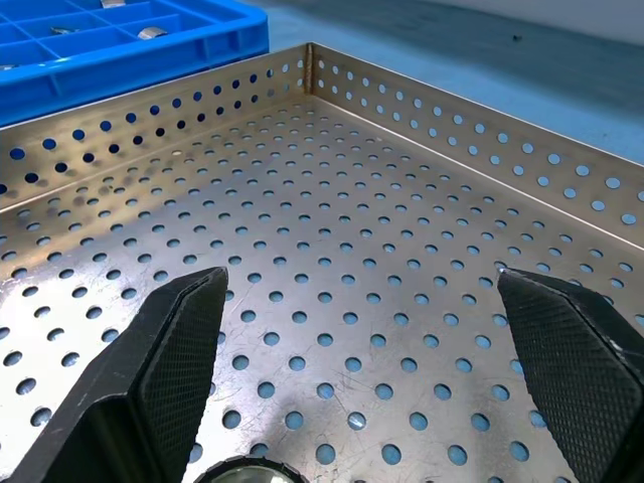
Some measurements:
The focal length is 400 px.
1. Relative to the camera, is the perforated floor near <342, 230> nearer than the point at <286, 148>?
yes
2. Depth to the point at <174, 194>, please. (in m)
0.223 m
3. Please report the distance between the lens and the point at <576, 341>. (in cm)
7.1 cm
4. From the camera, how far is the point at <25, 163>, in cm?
20.6 cm
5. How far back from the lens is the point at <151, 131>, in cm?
24.6 cm
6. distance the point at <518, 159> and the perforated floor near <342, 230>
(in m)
0.116 m
